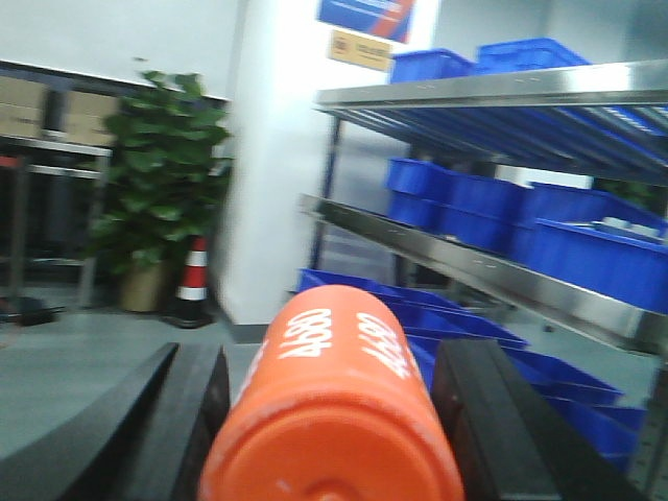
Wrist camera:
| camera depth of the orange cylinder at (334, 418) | 8 cm |
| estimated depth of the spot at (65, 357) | 285 cm |
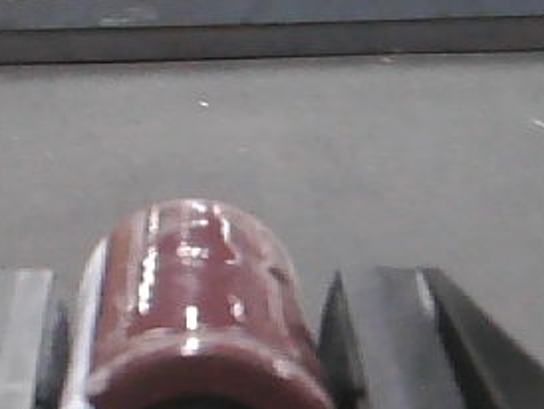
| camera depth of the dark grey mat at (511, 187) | 79 cm |
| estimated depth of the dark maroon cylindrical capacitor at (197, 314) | 10 cm |
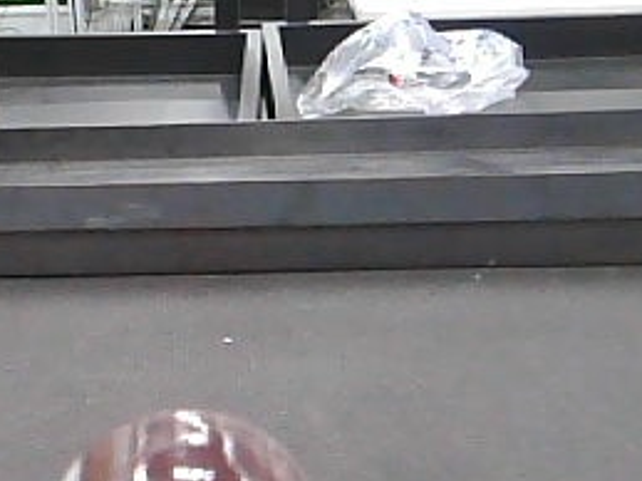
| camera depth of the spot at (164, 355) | 82 cm |
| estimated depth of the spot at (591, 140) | 115 cm |
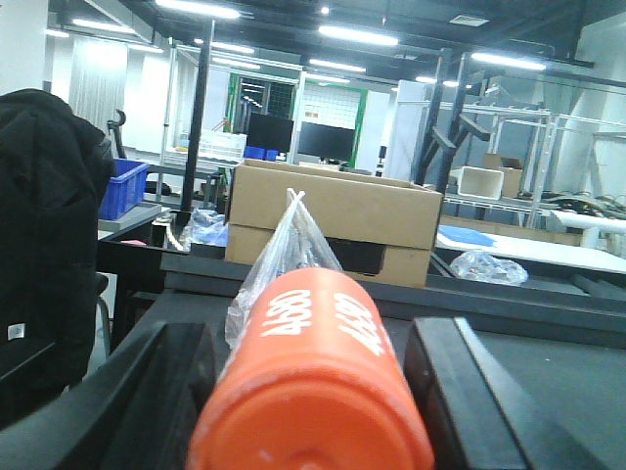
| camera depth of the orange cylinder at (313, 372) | 8 cm |
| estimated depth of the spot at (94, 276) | 110 cm |
